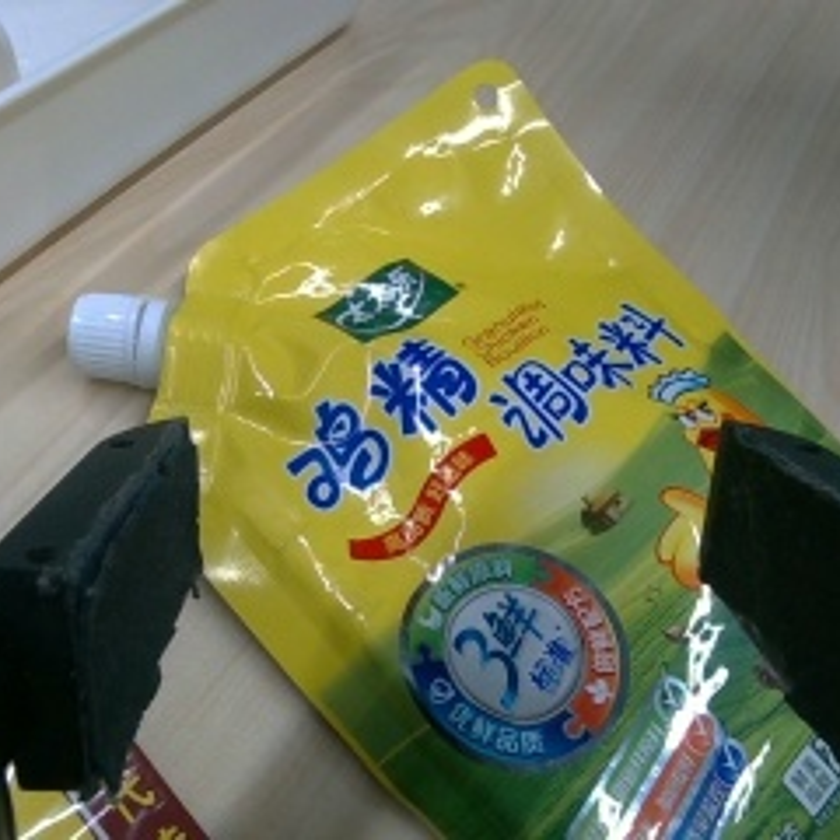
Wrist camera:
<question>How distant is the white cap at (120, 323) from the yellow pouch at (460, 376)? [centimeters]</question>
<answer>~7.7 cm</answer>
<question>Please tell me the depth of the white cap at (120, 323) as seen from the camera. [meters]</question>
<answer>~0.170 m</answer>
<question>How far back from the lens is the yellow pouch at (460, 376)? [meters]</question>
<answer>~0.173 m</answer>
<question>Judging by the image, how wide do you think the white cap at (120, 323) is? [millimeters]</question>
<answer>~20 mm</answer>
